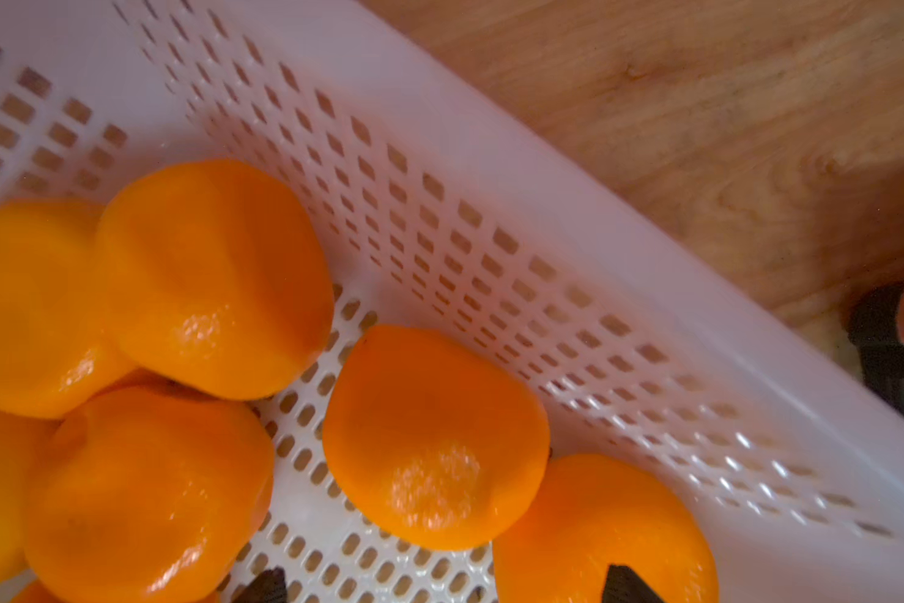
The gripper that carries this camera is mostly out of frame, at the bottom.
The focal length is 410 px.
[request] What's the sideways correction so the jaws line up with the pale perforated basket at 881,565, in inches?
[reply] right by 4.2 in
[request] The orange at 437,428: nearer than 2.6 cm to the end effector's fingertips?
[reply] no
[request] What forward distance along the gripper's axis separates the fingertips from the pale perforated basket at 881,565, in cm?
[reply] 0.7 cm
